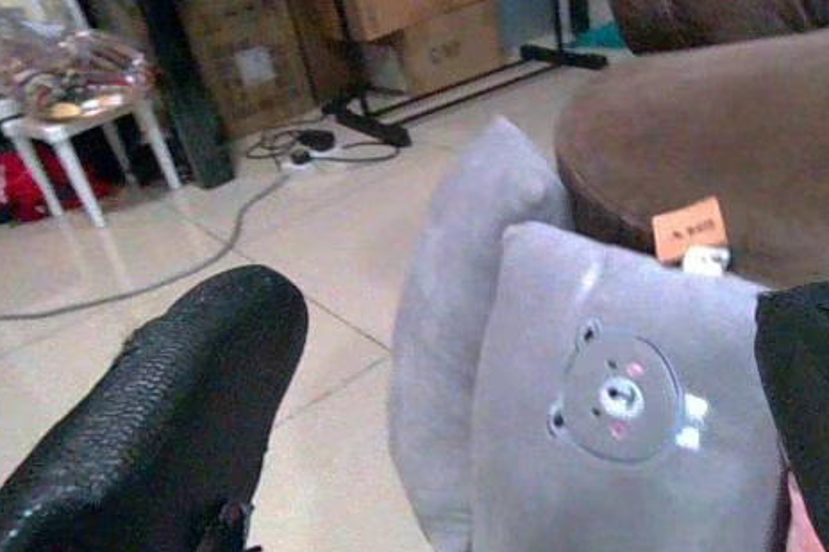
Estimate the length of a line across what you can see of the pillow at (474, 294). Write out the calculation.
Real size: about 38.9 cm
Edge pixels: (413, 508), (521, 134)
Apparent size = sqrt((521 - 413)^2 + (508 - 134)^2) = 389 px
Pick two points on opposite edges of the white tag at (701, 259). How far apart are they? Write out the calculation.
Real size: about 2.7 cm
Edge pixels: (684, 258), (728, 263)
Apparent size = sqrt((728 - 684)^2 + (263 - 258)^2) = 44 px
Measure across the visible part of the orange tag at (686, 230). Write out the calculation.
Real size: about 4.6 cm
Edge pixels: (653, 242), (723, 219)
Apparent size = sqrt((723 - 653)^2 + (242 - 219)^2) = 74 px
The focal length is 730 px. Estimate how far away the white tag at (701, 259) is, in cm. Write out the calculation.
Depth = focal length * real size / apparent size = 730 * 2.7 / 44 = 44.8 cm
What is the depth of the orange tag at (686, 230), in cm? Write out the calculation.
Depth = focal length * real size / apparent size = 730 * 4.6 / 74 = 45.4 cm
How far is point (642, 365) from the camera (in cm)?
41.1
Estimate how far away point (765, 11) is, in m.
0.773
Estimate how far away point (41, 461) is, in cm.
6.0
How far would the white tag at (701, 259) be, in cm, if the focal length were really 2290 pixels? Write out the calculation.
Depth = focal length * real size / apparent size = 2290 * 2.7 / 44 = 140.5 cm
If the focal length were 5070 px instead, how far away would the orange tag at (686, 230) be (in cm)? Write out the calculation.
Depth = focal length * real size / apparent size = 5070 * 4.6 / 74 = 315.2 cm
